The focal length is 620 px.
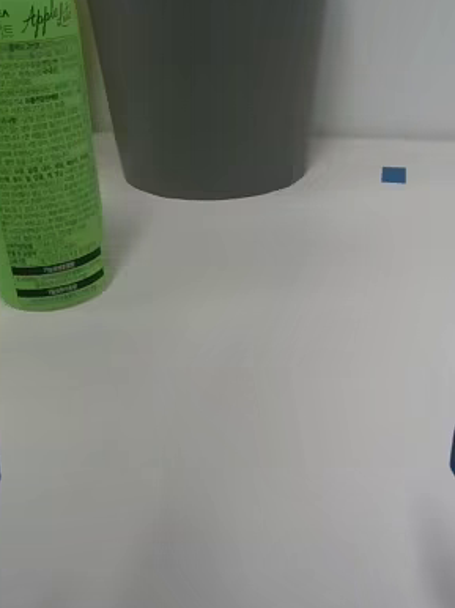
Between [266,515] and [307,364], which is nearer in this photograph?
[266,515]

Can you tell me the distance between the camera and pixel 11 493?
0.225 metres

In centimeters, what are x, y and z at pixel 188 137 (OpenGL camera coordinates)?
(-2.8, 11.9, -43.5)

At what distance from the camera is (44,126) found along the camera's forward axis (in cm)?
28.1

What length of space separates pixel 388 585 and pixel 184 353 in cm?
13.9

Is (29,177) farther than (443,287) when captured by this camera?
No

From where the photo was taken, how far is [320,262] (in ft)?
1.213

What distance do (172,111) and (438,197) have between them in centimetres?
20.5

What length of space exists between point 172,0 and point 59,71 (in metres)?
0.145

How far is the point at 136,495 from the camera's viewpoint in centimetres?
22.3

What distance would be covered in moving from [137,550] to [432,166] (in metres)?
0.417

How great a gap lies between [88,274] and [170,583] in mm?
180

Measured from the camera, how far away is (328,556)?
19.9 centimetres

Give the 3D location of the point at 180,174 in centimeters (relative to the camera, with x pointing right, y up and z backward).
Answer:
(-3.5, 9.7, -45.3)

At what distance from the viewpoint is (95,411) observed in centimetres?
26.1

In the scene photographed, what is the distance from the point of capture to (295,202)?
1.484 ft

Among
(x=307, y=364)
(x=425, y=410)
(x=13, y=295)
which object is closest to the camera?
(x=425, y=410)

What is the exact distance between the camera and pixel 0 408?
26.5cm

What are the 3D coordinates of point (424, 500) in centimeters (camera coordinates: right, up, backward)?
(6.8, -6.8, -21.7)

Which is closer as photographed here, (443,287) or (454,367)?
(454,367)

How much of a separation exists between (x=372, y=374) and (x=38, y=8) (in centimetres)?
21.6

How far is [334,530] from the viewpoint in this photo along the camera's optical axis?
0.682 ft

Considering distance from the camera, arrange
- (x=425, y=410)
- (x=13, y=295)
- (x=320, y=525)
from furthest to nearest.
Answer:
(x=13, y=295) → (x=425, y=410) → (x=320, y=525)
